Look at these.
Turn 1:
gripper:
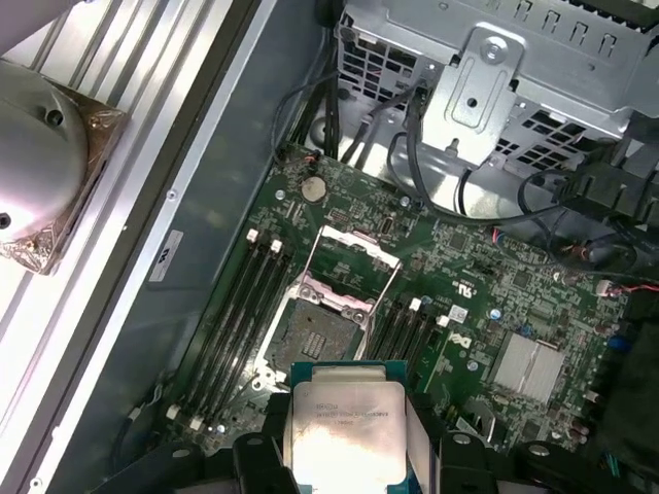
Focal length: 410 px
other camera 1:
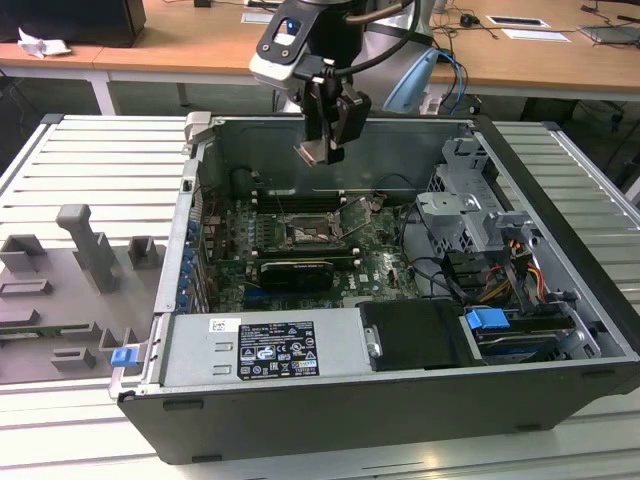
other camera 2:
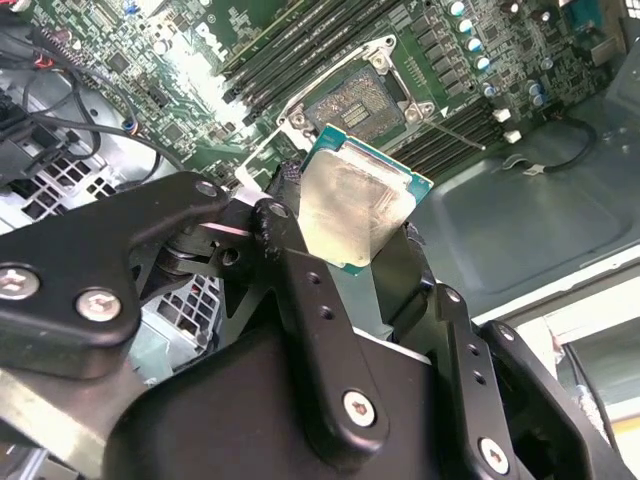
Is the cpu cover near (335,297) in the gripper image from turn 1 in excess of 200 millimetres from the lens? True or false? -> True
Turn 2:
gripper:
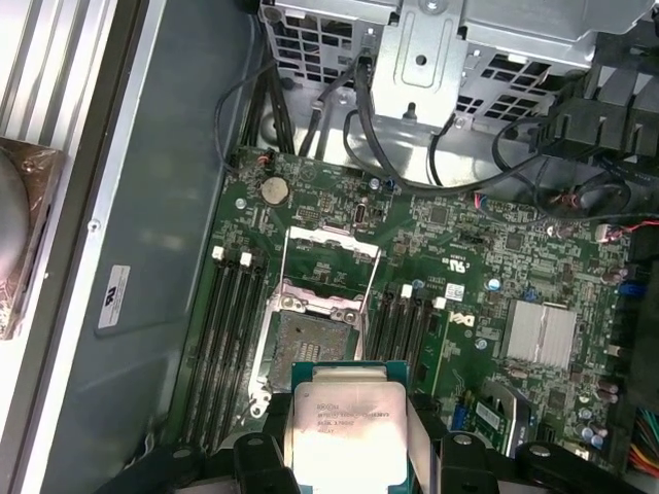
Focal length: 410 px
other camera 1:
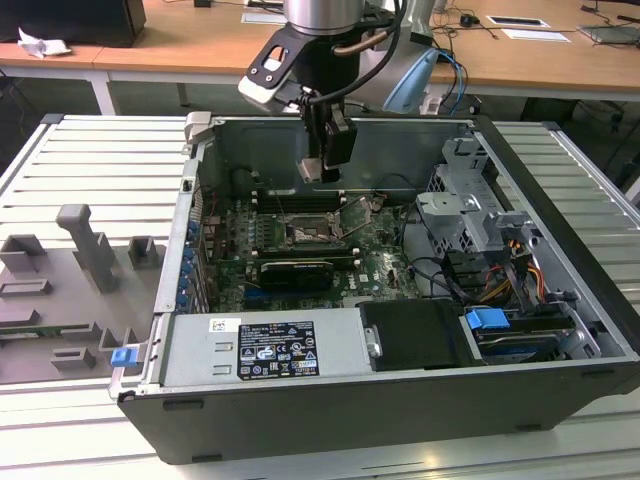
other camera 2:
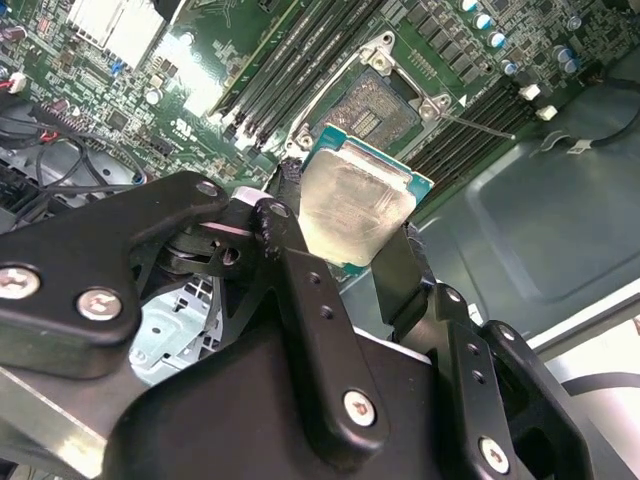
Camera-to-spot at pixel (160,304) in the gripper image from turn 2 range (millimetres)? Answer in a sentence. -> The estimated depth of the spot at pixel (160,304) in the gripper image from turn 2 from the camera is 247 millimetres.
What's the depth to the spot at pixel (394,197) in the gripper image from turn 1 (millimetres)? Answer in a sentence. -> The spot at pixel (394,197) in the gripper image from turn 1 appears at a camera distance of 332 millimetres.
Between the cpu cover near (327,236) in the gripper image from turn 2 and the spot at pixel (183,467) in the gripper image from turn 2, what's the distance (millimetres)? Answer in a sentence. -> distance from the cpu cover near (327,236) in the gripper image from turn 2 to the spot at pixel (183,467) in the gripper image from turn 2 is roughly 214 millimetres
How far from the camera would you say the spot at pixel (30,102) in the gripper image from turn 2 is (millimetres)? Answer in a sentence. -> The distance between the lens and the spot at pixel (30,102) in the gripper image from turn 2 is 341 millimetres.
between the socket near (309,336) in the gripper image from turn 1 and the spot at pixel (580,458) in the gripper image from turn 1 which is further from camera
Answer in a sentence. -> Between the spot at pixel (580,458) in the gripper image from turn 1 and the socket near (309,336) in the gripper image from turn 1, the one that lies farther from the camera is the socket near (309,336) in the gripper image from turn 1.
